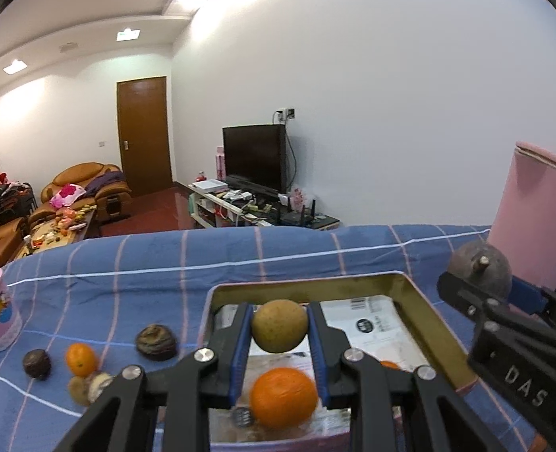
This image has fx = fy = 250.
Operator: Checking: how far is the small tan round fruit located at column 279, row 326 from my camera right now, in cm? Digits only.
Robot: 9.9
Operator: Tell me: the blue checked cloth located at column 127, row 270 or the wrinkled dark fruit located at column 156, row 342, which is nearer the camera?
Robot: wrinkled dark fruit
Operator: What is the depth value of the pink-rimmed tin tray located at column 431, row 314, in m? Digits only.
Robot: 0.180
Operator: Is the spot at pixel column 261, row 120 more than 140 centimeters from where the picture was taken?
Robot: yes
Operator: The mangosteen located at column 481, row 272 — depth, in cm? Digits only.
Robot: 9.8
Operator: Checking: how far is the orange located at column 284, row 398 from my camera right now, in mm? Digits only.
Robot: 126
